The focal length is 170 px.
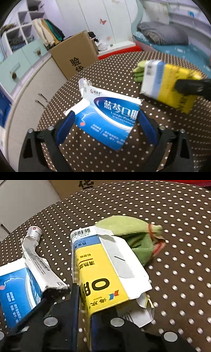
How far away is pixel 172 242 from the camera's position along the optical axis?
0.596 ft

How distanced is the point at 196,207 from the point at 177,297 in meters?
0.123

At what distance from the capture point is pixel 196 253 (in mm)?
162

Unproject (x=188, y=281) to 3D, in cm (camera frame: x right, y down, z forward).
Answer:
(7.9, 1.6, 15.1)

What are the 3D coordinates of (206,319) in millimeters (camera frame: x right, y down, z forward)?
(87, 48, 125)

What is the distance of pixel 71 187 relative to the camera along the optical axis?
971 millimetres

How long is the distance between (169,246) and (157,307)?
0.070 metres

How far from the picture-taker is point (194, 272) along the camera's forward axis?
0.153 meters

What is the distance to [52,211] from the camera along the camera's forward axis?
0.328m

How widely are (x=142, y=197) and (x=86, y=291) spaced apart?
196mm

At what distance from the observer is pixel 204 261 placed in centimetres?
15.3

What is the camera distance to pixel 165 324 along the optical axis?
138mm

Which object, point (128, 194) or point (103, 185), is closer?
point (128, 194)

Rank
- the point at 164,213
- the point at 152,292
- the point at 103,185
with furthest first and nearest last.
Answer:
the point at 103,185 → the point at 164,213 → the point at 152,292

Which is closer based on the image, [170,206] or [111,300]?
[111,300]

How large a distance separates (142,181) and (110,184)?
0.210 ft

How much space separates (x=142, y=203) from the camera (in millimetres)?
237

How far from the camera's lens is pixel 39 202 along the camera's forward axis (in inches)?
35.55

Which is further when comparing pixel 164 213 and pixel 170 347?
pixel 164 213

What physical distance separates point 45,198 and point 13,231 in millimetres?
704

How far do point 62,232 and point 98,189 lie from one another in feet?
0.377

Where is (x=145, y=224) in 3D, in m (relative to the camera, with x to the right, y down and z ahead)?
(0.044, -0.043, 0.177)

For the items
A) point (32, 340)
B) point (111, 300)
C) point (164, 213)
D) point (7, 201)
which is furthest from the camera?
point (7, 201)
